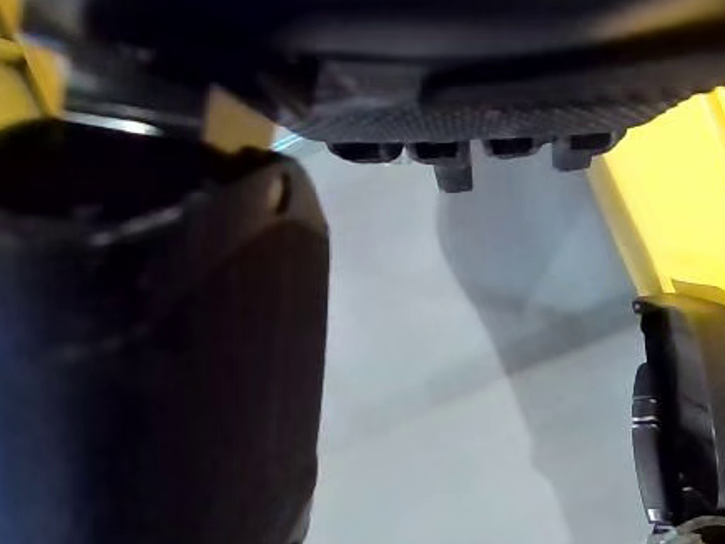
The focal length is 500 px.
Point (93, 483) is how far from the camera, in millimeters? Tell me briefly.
Point (93, 483) appears at a camera distance of 49 mm.

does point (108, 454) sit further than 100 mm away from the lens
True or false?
false

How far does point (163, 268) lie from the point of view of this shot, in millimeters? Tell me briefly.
The estimated depth of point (163, 268) from the camera is 50 mm.

